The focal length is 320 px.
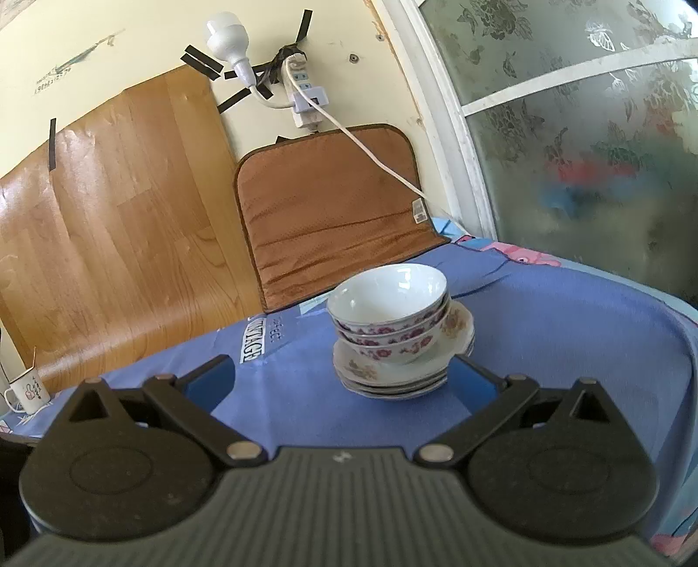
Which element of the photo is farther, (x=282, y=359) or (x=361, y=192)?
(x=361, y=192)

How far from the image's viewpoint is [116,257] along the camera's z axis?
1.807 feet

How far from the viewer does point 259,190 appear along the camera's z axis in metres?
0.58

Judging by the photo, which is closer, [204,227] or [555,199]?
[555,199]

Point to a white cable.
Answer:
[370, 154]

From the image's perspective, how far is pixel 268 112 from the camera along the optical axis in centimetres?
56.9

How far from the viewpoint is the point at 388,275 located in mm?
266

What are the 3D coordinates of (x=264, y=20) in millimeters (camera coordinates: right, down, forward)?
(-161, -558, 524)

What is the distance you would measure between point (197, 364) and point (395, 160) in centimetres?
52.4

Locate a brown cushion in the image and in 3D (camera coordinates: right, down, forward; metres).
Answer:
[336,214], at (-0.004, -0.124, 0.616)

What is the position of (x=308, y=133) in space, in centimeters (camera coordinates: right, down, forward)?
(-5.9, -28.5, 59.2)

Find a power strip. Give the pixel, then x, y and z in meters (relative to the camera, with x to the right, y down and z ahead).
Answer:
(301, 76), at (-0.071, -0.385, 0.531)

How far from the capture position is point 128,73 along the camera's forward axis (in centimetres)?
47.8

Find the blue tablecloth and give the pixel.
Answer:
(567, 349)

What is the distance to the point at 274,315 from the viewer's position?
52.7 cm

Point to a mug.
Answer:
(26, 388)

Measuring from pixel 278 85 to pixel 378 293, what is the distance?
519mm

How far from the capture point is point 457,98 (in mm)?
562

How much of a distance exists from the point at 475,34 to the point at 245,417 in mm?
660

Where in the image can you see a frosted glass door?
[589,153]

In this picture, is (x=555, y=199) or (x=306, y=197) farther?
(x=306, y=197)

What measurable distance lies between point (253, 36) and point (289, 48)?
0.10m

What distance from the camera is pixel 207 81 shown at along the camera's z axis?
0.52 m
